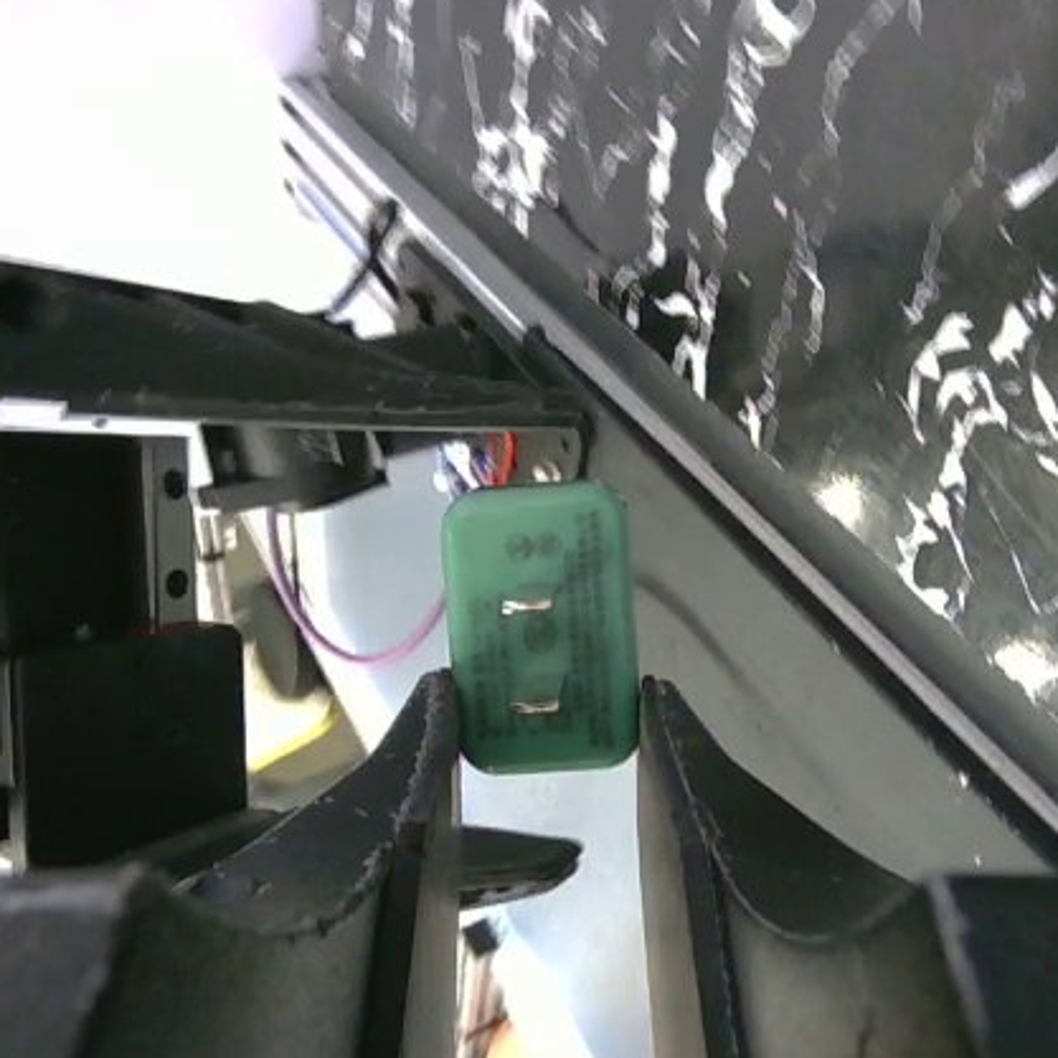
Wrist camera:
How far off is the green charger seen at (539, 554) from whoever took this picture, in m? 0.138
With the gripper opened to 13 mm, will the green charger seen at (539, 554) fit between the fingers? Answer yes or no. no
